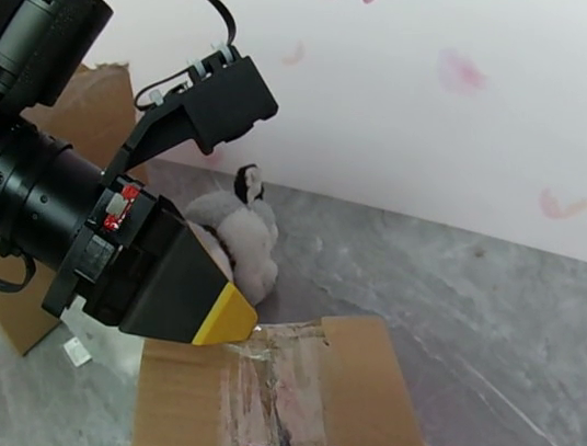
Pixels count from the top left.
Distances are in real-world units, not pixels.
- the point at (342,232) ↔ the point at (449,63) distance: 240 mm
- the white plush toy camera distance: 430 mm
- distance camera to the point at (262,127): 598 mm
